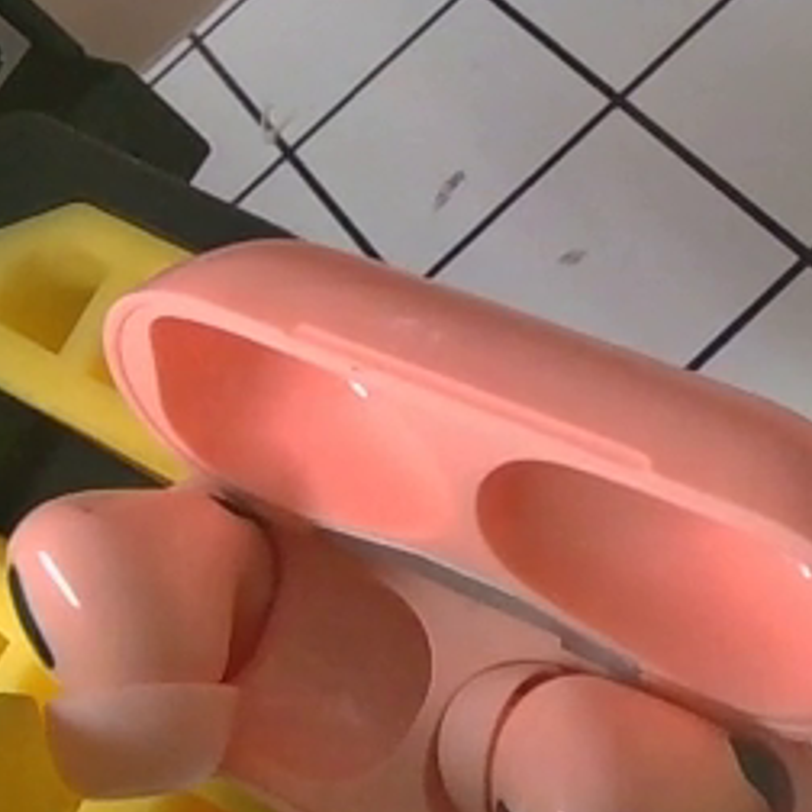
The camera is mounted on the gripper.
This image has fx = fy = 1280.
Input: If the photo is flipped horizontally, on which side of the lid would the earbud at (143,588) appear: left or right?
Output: right
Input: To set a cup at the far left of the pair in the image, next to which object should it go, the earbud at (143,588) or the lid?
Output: the earbud
